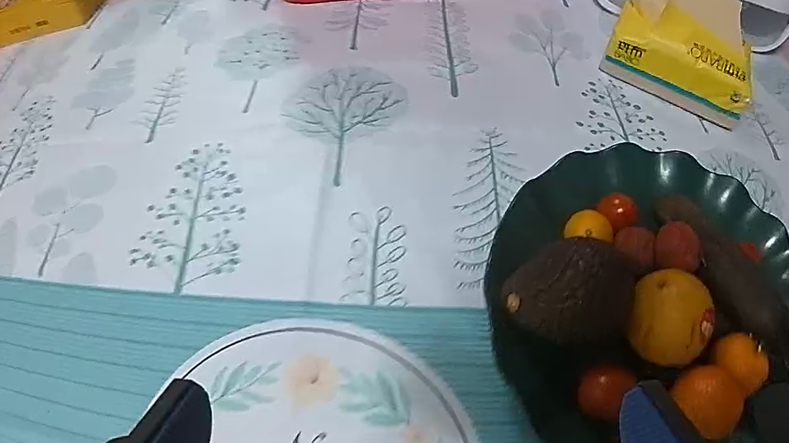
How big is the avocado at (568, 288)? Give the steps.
Actual span ~ 5.6 cm
Edge pixels: (557, 345), (579, 237)
Span in pixels = sqrt((579 - 557)**2 + (345 - 237)**2) = 110 px
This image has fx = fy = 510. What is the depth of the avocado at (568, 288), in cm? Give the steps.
Depth = focal length * actual span / span in pixels = 510 * 5.6 / 110 = 26.0 cm
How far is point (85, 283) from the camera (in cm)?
30.1
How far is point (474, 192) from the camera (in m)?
0.340
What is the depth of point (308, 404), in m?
0.265
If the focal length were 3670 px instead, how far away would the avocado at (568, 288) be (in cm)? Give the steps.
Depth = focal length * actual span / span in pixels = 3670 * 5.6 / 110 = 186.8 cm
